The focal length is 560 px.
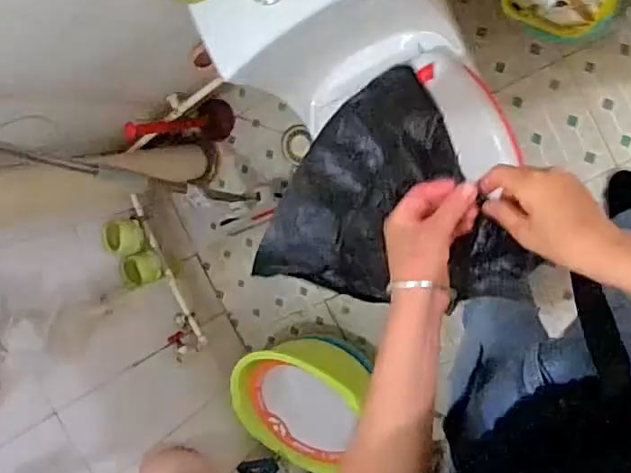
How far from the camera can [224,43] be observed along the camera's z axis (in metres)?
0.859

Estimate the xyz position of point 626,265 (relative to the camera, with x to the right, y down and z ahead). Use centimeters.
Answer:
(22.7, 2.7, 36.5)

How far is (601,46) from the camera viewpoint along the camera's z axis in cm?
112.5

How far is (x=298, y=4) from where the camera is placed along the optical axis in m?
0.798

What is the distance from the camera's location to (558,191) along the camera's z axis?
0.401m

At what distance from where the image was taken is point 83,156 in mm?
1246

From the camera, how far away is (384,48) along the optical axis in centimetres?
97.1

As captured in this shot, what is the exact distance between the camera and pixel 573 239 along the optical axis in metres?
0.386

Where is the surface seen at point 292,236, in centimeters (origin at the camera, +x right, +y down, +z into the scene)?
(-2.8, 0.0, 66.2)

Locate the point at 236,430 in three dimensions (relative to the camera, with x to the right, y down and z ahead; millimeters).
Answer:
(-253, 558, 1539)

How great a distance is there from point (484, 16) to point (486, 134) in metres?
0.514

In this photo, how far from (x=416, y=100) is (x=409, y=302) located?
0.669ft

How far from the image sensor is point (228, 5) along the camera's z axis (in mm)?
830

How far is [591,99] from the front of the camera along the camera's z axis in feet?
3.825
